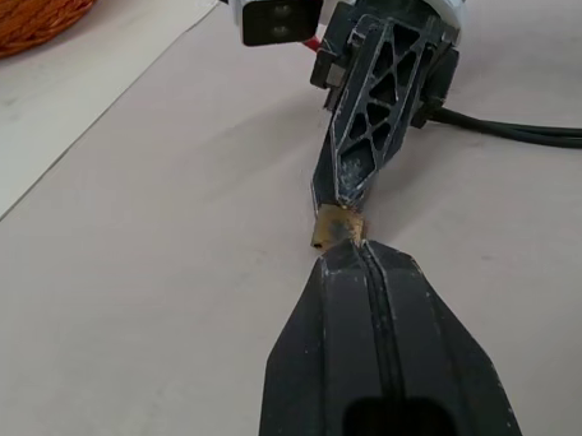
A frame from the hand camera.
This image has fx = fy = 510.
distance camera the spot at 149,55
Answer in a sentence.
That's 42.5 centimeters.

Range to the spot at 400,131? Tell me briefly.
22.0 centimeters, roughly.

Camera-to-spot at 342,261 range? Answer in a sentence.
The depth is 7.8 centimeters.

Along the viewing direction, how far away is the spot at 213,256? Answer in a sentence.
The depth is 25.2 centimeters.

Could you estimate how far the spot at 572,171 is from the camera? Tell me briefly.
Close to 24.2 centimeters.

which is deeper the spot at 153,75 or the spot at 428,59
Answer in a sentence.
I'd go with the spot at 153,75.

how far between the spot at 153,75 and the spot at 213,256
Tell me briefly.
Best guess: 20.9 centimeters.

